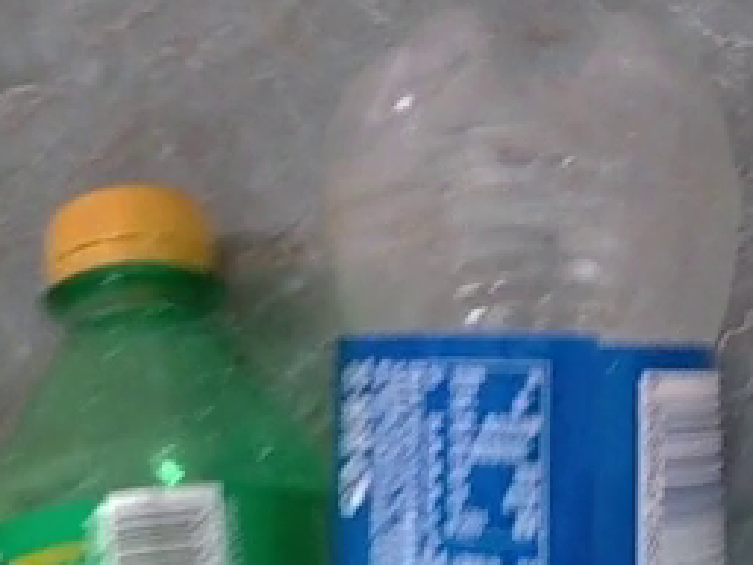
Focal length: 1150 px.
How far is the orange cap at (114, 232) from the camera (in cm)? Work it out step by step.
True size ≈ 2.9 cm
Opposite edges: (45, 238), (209, 225)
Size in the image = √((209 - 45)² + (238 - 225)²) = 165 px
Distance from the camera = focal length × true size / size in the image = 1150 × 2.9 / 165 = 20.2 cm
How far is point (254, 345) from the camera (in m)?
0.228
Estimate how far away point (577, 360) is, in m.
0.144
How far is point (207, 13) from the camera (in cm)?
24.8
